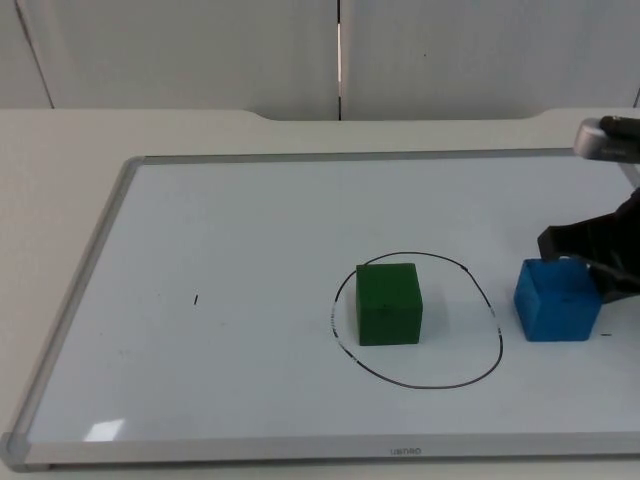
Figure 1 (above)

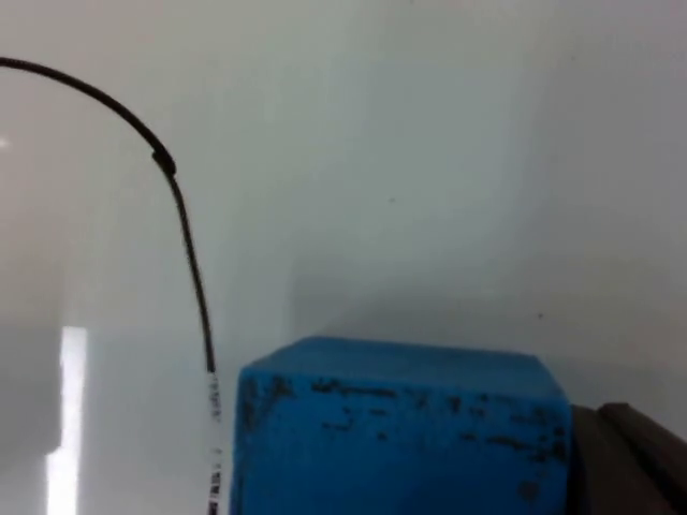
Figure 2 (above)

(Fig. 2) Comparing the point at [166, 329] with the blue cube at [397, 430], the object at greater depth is the point at [166, 329].
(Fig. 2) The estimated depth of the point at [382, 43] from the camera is 0.15 m.
